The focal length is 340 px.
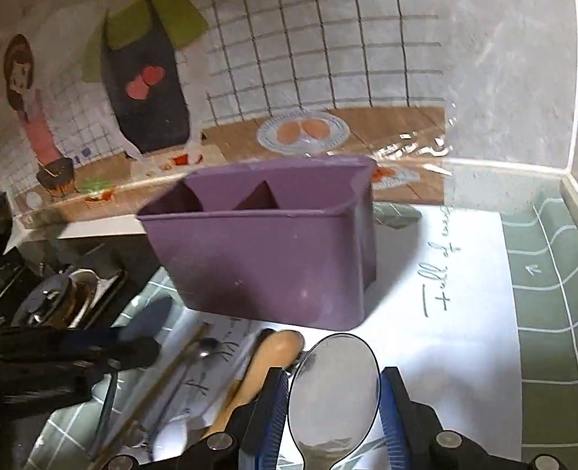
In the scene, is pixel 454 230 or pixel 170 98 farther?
pixel 170 98

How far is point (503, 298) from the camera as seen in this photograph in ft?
0.766

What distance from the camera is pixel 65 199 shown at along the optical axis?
27.05 inches

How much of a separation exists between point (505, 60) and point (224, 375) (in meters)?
0.391

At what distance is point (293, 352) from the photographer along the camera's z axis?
242mm

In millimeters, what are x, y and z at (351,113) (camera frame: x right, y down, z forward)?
(66, -139, 360)

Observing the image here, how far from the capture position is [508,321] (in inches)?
8.41

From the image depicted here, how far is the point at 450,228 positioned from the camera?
32.6cm

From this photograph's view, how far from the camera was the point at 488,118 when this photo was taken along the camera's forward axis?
29.7cm

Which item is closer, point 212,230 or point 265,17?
point 212,230

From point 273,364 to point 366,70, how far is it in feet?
0.989

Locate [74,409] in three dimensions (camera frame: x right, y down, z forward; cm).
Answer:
(-21.1, 15.0, 23.9)

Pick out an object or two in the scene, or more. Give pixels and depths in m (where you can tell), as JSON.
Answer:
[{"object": "green-checked mat", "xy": [574, 357], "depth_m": 0.164}, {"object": "clear grey spoon", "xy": [333, 393]}, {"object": "purple caddy", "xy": [274, 259], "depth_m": 0.231}]

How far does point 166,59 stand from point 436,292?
1.430ft

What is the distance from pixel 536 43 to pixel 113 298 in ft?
1.774

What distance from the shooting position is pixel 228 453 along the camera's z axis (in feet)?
0.226

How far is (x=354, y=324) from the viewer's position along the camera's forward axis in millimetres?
247

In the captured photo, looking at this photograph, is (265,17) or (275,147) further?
(275,147)
